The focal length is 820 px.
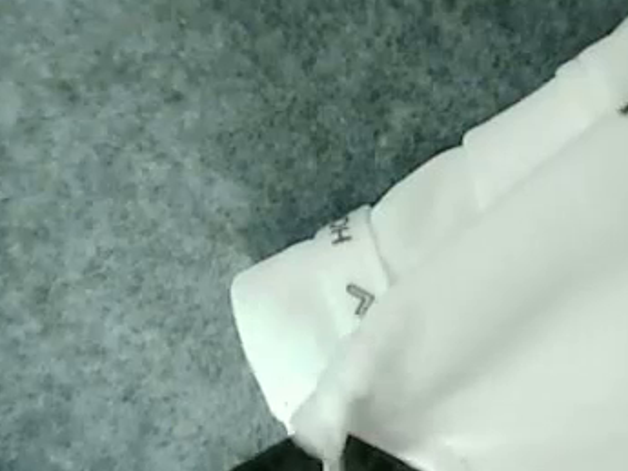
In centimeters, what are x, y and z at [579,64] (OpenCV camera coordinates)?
(4.4, -2.8, 13.6)

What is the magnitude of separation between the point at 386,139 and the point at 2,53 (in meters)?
0.066

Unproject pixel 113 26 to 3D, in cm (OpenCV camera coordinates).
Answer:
(-3.3, -3.4, 14.3)

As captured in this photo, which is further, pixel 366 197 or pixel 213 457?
pixel 213 457

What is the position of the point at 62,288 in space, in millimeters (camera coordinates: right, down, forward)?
(-48, 10, 161)

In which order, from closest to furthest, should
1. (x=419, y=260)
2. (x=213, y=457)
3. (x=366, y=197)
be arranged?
(x=419, y=260) → (x=366, y=197) → (x=213, y=457)

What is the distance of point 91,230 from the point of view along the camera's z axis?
0.513 feet

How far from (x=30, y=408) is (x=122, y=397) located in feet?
0.063

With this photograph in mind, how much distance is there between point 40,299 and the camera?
16.2cm

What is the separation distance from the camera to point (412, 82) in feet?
0.476

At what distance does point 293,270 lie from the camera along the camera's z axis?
5.37 inches

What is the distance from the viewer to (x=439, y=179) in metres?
0.135

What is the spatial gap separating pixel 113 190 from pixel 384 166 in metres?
0.049

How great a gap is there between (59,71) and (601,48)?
0.090 m

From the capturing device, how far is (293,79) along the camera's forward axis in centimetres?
14.6

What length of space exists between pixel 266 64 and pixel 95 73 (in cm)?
2.9

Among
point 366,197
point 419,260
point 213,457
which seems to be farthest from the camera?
point 213,457

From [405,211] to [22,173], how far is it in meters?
0.069

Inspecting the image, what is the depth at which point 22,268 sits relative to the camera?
0.522 feet

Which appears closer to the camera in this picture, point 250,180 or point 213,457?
point 250,180

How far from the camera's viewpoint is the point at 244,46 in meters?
0.144

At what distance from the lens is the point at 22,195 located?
0.505 ft

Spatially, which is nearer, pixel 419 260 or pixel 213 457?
pixel 419 260
